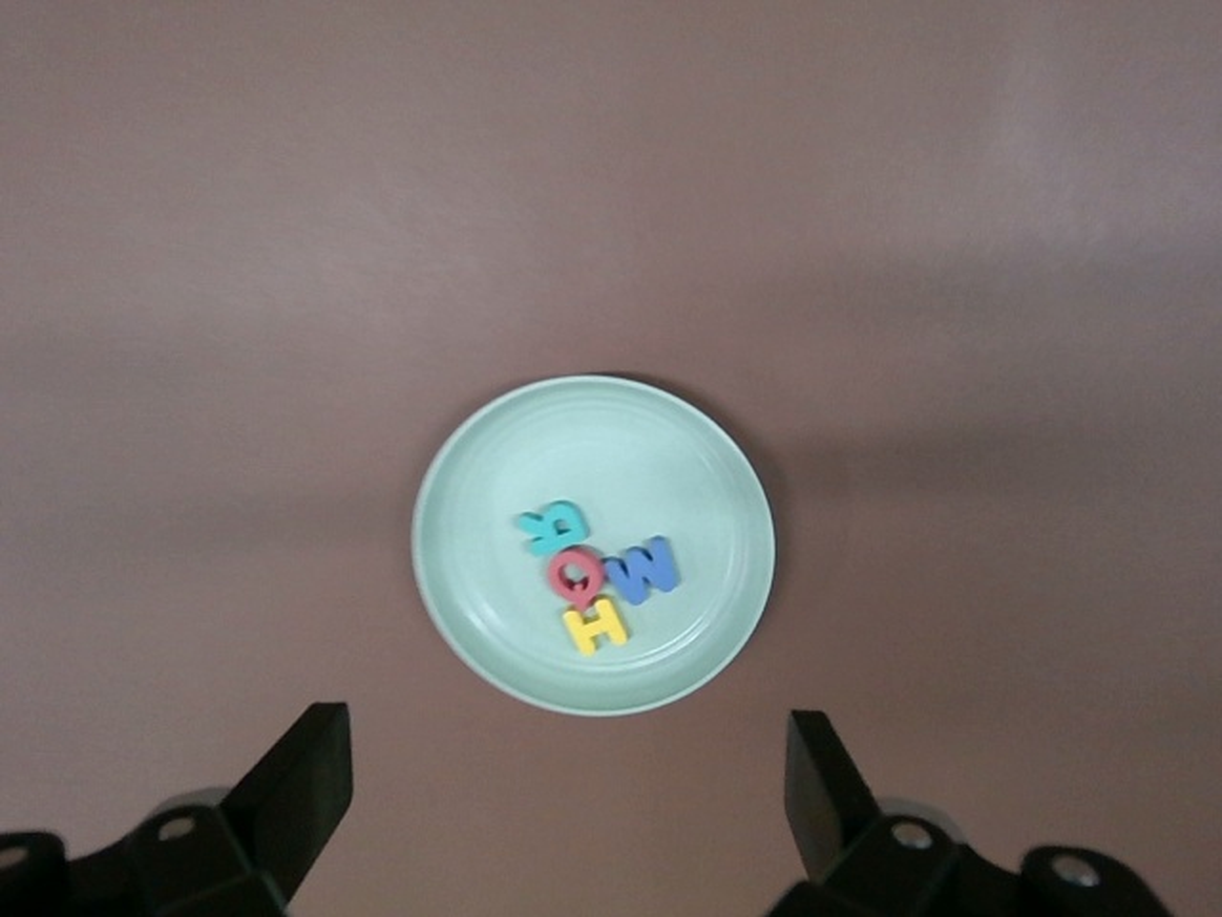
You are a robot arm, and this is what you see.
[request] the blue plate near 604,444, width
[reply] 19.9 cm
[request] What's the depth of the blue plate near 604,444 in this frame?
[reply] 41.6 cm
